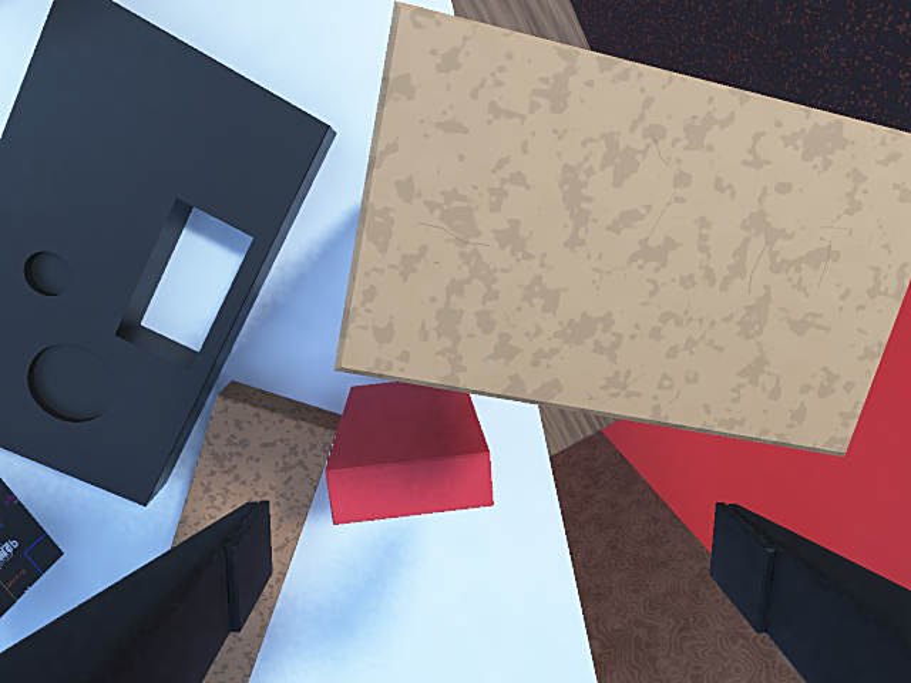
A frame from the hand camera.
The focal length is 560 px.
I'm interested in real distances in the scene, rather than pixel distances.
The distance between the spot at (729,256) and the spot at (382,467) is 13.7 cm.
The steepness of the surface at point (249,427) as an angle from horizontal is 0°.
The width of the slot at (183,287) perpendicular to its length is 3.2 cm.
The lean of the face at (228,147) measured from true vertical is 90°.
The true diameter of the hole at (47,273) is 1.8 cm.
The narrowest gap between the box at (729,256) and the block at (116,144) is 3.0 cm.
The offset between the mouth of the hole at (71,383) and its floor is 0.4 cm.
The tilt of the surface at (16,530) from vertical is 0°.
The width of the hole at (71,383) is 3.4 cm.
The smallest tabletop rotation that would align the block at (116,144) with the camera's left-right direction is 61°.
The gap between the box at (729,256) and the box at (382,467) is 5.0 cm.
